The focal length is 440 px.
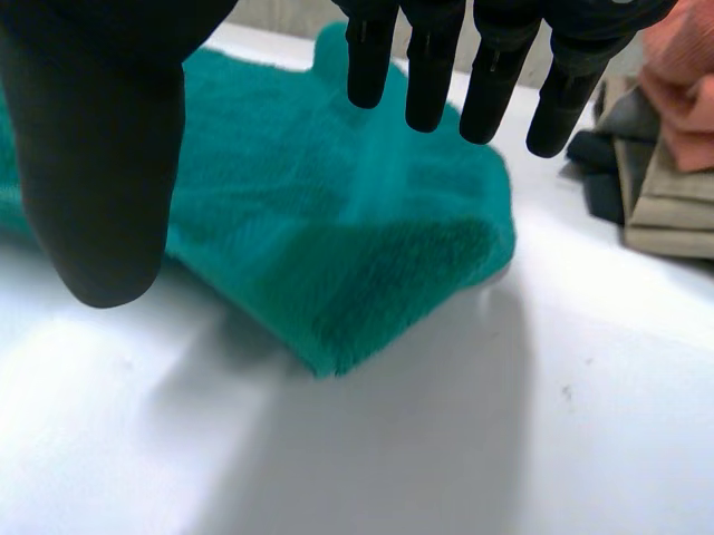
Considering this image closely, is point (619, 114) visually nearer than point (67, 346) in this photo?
No

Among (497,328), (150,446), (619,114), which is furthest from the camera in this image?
(619,114)

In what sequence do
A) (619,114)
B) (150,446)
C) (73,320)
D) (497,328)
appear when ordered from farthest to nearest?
(619,114), (497,328), (73,320), (150,446)

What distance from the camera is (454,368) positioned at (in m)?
0.163

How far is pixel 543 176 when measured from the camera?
0.335m

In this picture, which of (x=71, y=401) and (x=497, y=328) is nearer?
(x=71, y=401)

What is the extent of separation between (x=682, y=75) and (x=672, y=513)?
0.681 ft

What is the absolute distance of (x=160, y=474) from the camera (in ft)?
0.382

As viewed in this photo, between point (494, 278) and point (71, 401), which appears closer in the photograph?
point (71, 401)

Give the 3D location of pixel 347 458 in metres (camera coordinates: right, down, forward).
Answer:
(-0.002, 0.057, 0.128)

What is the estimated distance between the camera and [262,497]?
0.115 meters

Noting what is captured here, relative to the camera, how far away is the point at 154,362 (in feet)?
0.476

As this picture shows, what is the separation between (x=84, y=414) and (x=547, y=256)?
0.221m

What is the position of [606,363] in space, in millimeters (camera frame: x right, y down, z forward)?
(103, 41, 178)

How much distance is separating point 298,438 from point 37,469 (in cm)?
6.8

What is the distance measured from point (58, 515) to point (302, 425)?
0.064 meters

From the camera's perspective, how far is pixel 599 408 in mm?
158

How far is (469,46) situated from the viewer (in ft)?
2.085

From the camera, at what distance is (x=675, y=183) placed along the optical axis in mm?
229

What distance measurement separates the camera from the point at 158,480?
4.53 inches

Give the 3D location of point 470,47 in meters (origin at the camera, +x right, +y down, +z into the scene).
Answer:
(0.170, -0.316, 0.636)

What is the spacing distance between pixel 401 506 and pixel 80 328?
4.77 inches
